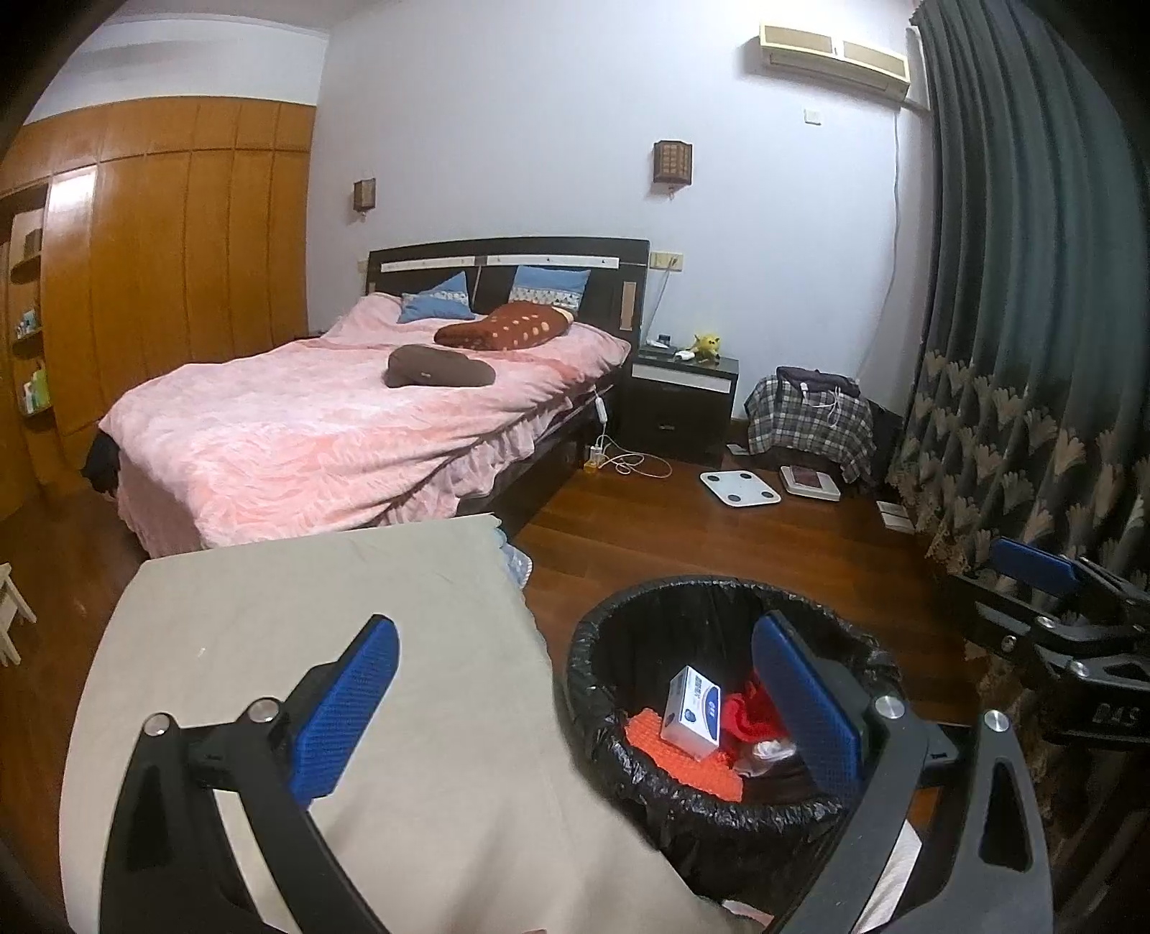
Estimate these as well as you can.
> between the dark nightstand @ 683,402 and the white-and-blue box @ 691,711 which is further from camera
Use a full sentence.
Comparing the white-and-blue box @ 691,711 and the dark nightstand @ 683,402, the more distant object is the dark nightstand.
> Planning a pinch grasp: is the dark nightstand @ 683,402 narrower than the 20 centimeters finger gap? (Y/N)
N
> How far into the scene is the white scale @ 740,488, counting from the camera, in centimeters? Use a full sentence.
From the lens, the white scale @ 740,488 is about 179.5 centimeters away.
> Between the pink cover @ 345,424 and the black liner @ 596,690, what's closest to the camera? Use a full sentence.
Between the pink cover @ 345,424 and the black liner @ 596,690, the one that comes first in depth is the black liner.
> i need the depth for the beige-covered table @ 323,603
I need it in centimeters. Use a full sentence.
From the lens, the beige-covered table @ 323,603 is about 42.7 centimeters away.
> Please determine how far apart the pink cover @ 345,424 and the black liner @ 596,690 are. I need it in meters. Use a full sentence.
A straight line from the pink cover @ 345,424 to the black liner @ 596,690 would be 0.810 meters long.
